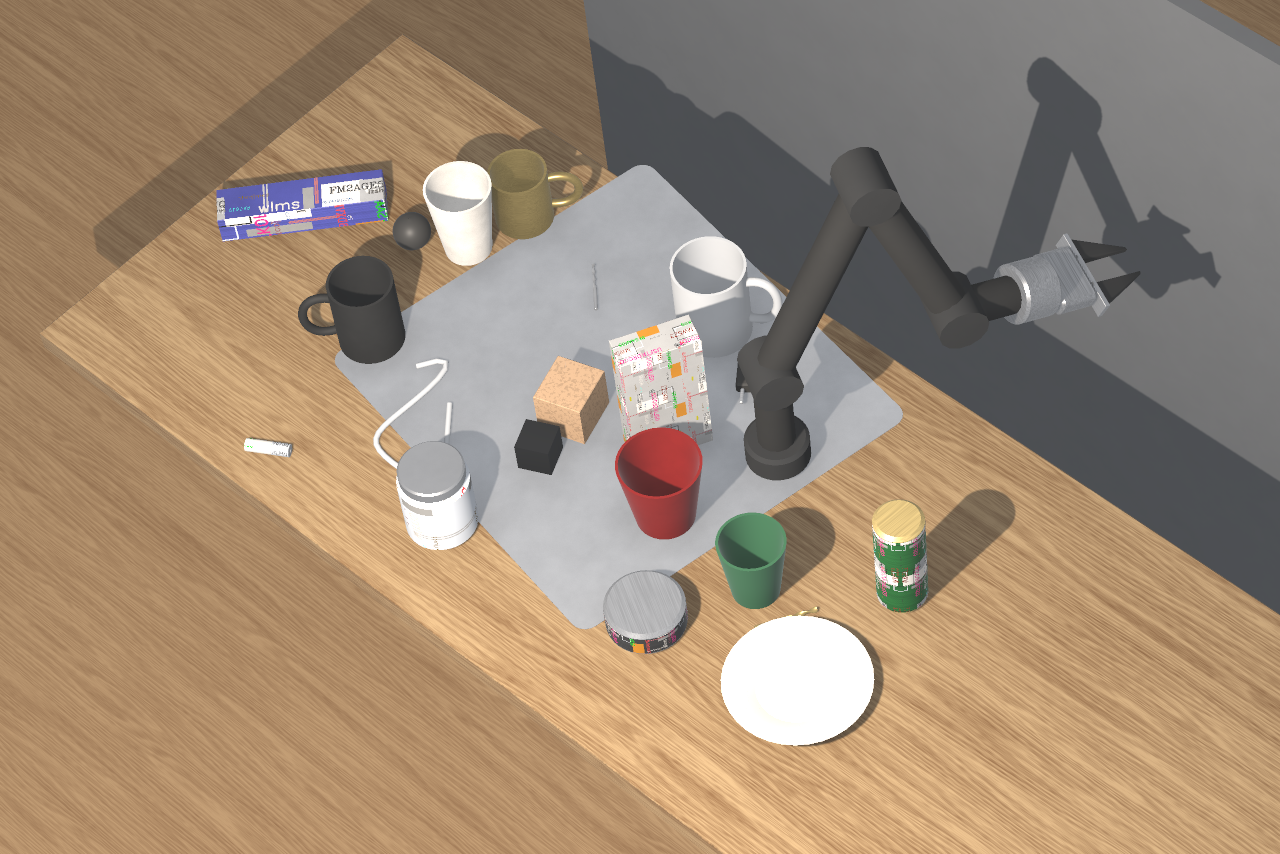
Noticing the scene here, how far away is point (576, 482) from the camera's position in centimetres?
397.9

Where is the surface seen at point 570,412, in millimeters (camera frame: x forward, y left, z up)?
(3970, 73, 15)

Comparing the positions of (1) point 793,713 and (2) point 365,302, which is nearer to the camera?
(1) point 793,713

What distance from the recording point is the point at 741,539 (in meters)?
3.85

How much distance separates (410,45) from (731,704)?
1.00 meters

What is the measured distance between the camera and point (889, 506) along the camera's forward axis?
3762 mm

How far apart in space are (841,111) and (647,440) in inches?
25.79

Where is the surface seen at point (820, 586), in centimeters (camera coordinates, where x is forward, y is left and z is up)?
(387.4, -18.6, -16.4)

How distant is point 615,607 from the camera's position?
12.590 ft

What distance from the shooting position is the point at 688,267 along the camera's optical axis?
4.05 metres

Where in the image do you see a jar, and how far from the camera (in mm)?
(436,495), 3863 mm

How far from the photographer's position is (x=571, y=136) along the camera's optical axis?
542.6cm

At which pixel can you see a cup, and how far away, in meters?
[752,558], 3.878 meters

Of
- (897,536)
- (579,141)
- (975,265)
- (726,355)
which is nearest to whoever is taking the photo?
(897,536)

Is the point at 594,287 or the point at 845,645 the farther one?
the point at 594,287

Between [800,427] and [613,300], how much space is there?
295 millimetres

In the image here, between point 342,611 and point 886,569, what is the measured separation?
134.6 centimetres

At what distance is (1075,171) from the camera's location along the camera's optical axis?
4106 mm

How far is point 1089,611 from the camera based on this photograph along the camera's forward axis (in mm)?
3827
